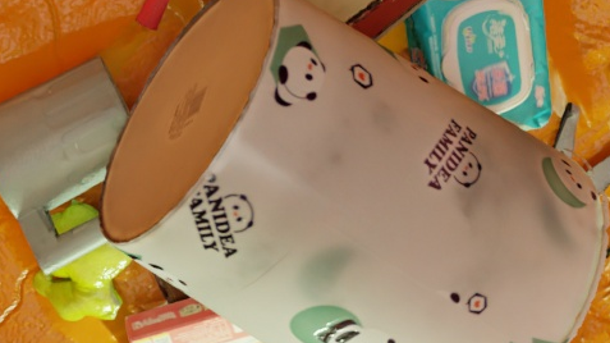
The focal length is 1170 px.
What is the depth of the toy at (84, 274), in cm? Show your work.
Opposite edges: (75, 200), (75, 322)
Real size ≈ 9.1 cm
Apparent size = 322 − 200 = 122 px
Distance = focal length × real size ÷ apparent size = 1170 × 9.1 ÷ 122 = 87.3 cm
